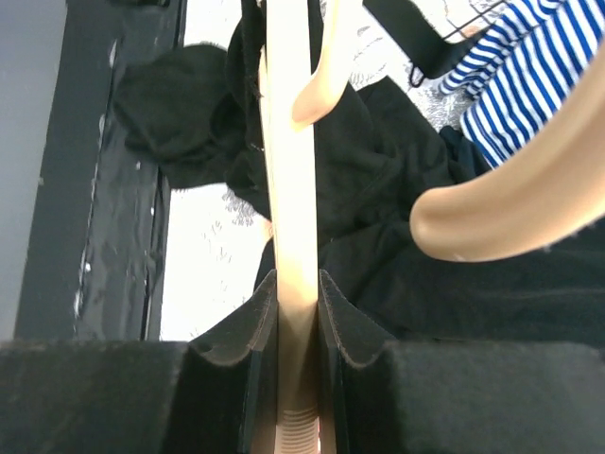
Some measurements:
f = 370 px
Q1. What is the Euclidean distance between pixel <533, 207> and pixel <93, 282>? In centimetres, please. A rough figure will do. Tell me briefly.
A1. From pixel <533, 207> to pixel <93, 282> it is 40 centimetres.

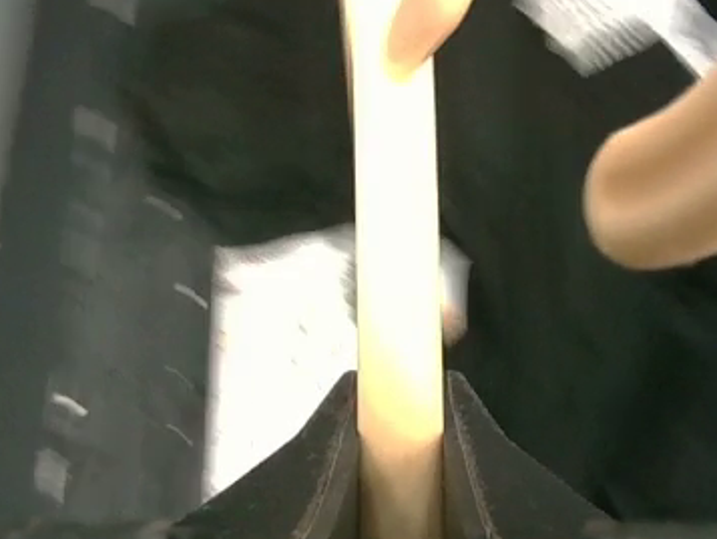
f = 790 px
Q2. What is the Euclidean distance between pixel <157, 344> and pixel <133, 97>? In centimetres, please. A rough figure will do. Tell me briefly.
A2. From pixel <157, 344> to pixel <133, 97> it is 13 centimetres.

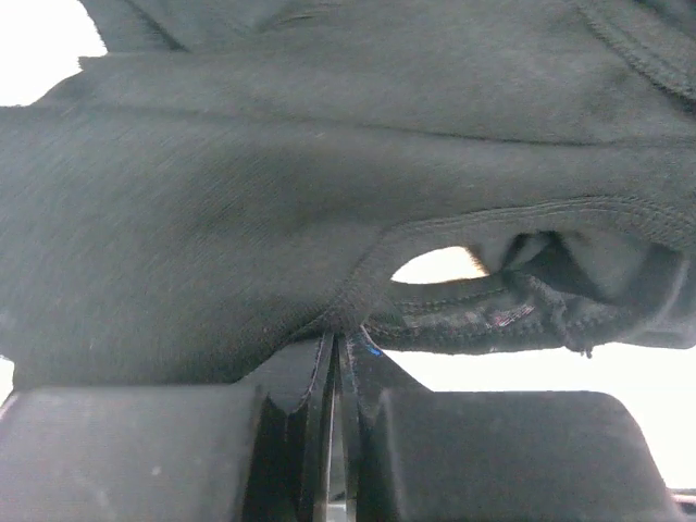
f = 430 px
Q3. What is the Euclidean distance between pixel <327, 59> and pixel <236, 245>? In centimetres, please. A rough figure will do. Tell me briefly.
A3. From pixel <327, 59> to pixel <236, 245> it is 6 centimetres.

